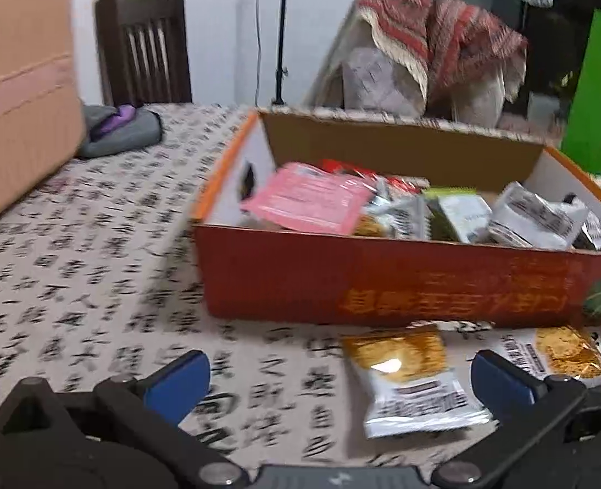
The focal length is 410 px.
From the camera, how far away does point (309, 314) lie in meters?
0.25

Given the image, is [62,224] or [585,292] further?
[62,224]

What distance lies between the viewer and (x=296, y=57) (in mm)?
1663

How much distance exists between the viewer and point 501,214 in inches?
10.45

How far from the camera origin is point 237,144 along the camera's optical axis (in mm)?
318

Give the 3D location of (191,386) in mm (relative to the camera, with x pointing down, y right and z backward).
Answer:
(44, -35, -122)

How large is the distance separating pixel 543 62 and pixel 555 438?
3.58 metres

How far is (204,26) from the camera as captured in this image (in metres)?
1.32

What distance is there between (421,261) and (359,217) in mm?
52

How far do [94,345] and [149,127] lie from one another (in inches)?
15.05

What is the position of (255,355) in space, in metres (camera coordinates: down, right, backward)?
(0.065, -0.027, -0.236)

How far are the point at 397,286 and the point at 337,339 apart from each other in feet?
0.16

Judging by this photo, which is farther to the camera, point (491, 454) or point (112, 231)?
point (112, 231)

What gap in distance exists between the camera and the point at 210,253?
227 millimetres

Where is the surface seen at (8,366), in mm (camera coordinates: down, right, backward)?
(76, -191, -208)

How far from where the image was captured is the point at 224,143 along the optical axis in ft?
1.71

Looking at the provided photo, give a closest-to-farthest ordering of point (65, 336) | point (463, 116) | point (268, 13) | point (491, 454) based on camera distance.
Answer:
point (491, 454) → point (65, 336) → point (463, 116) → point (268, 13)

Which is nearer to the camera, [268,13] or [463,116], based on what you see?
[463,116]

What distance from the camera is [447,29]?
3.191 ft

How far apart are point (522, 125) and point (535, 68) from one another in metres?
0.52

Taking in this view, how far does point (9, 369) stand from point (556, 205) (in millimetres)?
387

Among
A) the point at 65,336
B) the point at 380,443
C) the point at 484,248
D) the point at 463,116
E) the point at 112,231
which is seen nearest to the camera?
the point at 380,443

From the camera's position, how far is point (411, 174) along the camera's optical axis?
0.43m
